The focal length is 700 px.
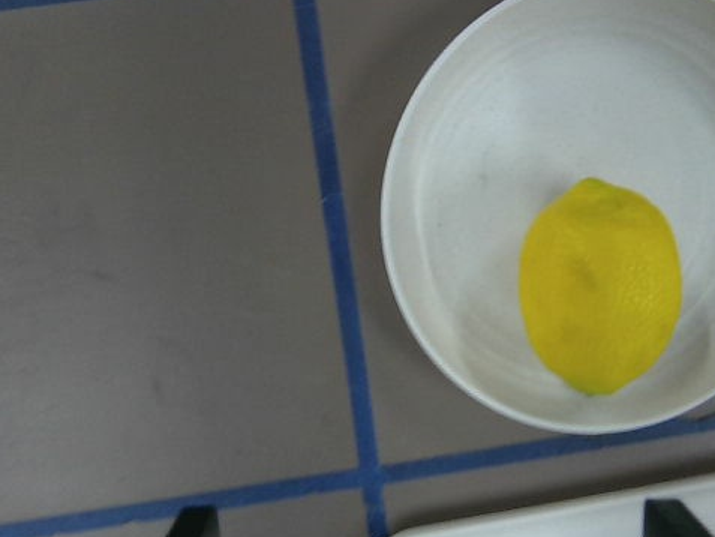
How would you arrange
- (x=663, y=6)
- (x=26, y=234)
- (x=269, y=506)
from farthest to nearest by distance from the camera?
(x=269, y=506) → (x=26, y=234) → (x=663, y=6)

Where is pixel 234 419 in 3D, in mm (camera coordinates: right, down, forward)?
(-58, 72, 333)

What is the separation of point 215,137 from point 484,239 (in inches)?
5.13

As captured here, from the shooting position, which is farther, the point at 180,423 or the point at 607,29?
the point at 180,423

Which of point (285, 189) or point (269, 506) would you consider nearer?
point (285, 189)

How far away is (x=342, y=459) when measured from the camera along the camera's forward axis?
33.8 centimetres

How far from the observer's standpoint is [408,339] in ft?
1.087

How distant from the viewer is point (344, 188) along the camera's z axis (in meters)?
0.319

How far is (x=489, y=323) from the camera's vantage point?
1.066 feet

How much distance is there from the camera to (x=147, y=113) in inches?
12.21

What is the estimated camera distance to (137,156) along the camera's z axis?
31.3cm

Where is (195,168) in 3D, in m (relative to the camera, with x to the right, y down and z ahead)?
(-0.073, -0.045, 0.315)

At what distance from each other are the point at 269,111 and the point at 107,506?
0.662 feet

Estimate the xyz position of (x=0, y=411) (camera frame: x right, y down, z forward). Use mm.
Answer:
(-166, 67, 328)

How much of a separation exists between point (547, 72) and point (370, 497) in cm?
21.7

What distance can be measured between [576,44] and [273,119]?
0.455ft

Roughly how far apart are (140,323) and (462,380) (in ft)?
0.490

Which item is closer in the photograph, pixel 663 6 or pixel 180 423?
pixel 663 6

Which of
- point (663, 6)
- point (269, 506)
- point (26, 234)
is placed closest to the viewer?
point (663, 6)

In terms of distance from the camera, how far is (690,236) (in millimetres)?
324

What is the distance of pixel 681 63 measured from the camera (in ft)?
1.012

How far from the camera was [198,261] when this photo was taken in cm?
32.1

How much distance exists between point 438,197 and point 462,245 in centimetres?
2.5
